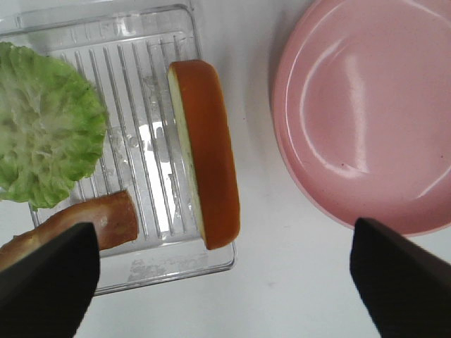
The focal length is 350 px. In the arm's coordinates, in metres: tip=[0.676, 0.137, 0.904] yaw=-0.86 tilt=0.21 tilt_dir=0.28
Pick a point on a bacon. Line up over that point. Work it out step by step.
Bacon: pixel (116, 217)
Where the gripper would land: (215, 207)
Error right in the image ≈ -0.070 m
Error up in the image ≈ -0.051 m
Image right, in the arm's axes = (cos(yaw), sin(yaw)) = (cos(-0.86), sin(-0.86)) = (0.652, -0.758)
Image up, in the arm's axes = (-sin(yaw), cos(yaw)) = (0.758, 0.652)
Move = error right × image right + error up × image up = -0.070 × (0.652, -0.758) + (-0.051) × (0.758, 0.652) = (-0.084, 0.020) m
Goal = tip + move = (0.676, 0.137) + (-0.084, 0.020) = (0.592, 0.157) m
Length of the move = √((-0.084)² + 0.020²) = 0.086 m
Lined up already (within 0.02 m)? 0.086 ≥ 0.02, so no
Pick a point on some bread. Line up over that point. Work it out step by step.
Bread: pixel (207, 179)
Where the gripper would land: (215, 207)
Error right in the image ≈ -0.004 m
Error up in the image ≈ 0.014 m
Image right, in the arm's axes = (cos(yaw), sin(yaw)) = (cos(-0.86), sin(-0.86)) = (0.652, -0.758)
Image up, in the arm's axes = (-sin(yaw), cos(yaw)) = (0.758, 0.652)
Move = error right × image right + error up × image up = -0.004 × (0.652, -0.758) + 0.014 × (0.758, 0.652) = (0.008, 0.012) m
Goal = tip + move = (0.676, 0.137) + (0.008, 0.012) = (0.684, 0.149) m
Length of the move = √(0.008² + 0.012²) = 0.014 m
Lined up already (within 0.02 m)? 0.014 < 0.02, so yes
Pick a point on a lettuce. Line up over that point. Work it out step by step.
Lettuce: pixel (45, 133)
Where the gripper would land: (215, 207)
Error right in the image ≈ -0.115 m
Error up in the image ≈ 0.020 m
Image right, in the arm's axes = (cos(yaw), sin(yaw)) = (cos(-0.86), sin(-0.86)) = (0.652, -0.758)
Image up, in the arm's axes = (-sin(yaw), cos(yaw)) = (0.758, 0.652)
Move = error right × image right + error up × image up = -0.115 × (0.652, -0.758) + 0.020 × (0.758, 0.652) = (-0.060, 0.100) m
Goal = tip + move = (0.676, 0.137) + (-0.060, 0.100) = (0.616, 0.237) m
Length of the move = √((-0.060)² + 0.100²) = 0.117 m
Lined up already (within 0.02 m)? 0.117 ≥ 0.02, so no
